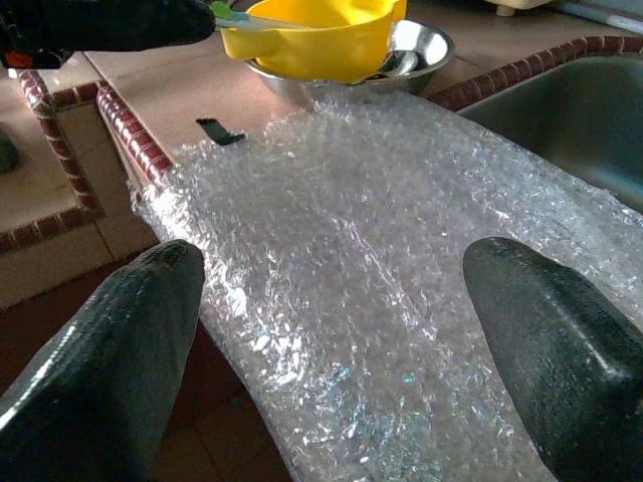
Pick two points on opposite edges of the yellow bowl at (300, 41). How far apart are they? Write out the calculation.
Physical size ≈ 11.7 cm
Endpoints: (223, 41), (388, 41)
Size in the image = 388 − 223 = 165 px
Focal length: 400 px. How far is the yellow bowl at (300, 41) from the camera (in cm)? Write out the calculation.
Distance from the camera = focal length × physical size ÷ size in the image = 400 × 11.7 ÷ 165 = 28.4 cm
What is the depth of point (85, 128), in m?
0.364
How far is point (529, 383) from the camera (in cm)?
7.2
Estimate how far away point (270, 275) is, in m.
0.177
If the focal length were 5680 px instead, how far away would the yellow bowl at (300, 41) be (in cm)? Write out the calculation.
Distance from the camera = focal length × physical size ÷ size in the image = 5680 × 11.7 ÷ 165 = 402.8 cm
